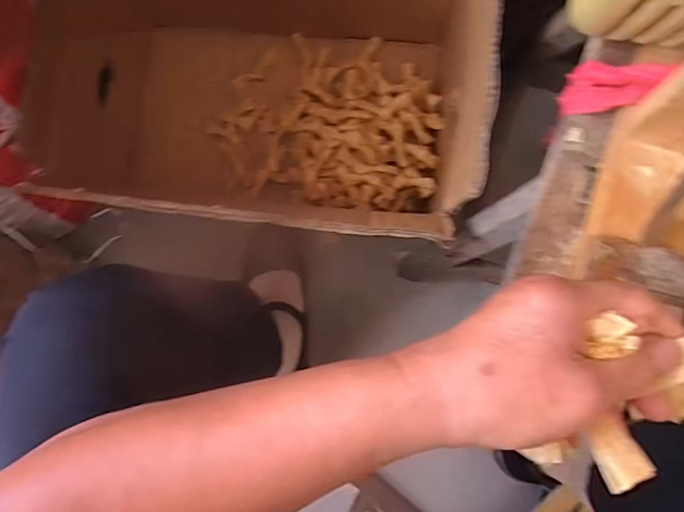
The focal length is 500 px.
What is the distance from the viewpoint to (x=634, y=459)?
0.228 metres

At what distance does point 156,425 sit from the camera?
22.1 cm

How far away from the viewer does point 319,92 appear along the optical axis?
679 millimetres

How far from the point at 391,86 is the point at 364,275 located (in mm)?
260

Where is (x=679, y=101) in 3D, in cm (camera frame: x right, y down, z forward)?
(17.0, -8.0, 26.9)

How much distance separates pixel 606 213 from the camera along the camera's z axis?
31.8cm

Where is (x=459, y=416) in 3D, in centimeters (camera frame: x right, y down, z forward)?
(4.7, 6.5, 21.4)

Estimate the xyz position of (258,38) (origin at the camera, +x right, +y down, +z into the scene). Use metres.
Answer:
(-0.122, -0.313, 0.694)

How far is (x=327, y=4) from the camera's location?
2.112 feet

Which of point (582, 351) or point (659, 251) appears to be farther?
point (659, 251)

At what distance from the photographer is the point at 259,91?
693 mm

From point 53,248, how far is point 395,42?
1.749 feet

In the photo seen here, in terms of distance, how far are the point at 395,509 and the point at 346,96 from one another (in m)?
0.535

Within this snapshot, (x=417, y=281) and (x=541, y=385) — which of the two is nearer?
(x=541, y=385)

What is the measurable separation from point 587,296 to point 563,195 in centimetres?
13.0

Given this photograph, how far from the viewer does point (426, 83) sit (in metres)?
0.661

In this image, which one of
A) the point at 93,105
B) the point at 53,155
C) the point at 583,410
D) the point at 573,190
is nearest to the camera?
the point at 583,410

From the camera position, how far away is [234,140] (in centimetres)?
68.1

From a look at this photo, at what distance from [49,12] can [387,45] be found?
0.420 m

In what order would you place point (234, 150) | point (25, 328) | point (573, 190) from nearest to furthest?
1. point (25, 328)
2. point (573, 190)
3. point (234, 150)

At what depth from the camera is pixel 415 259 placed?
2.217 feet

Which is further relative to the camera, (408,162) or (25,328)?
(408,162)

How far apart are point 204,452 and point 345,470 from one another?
6.0 cm
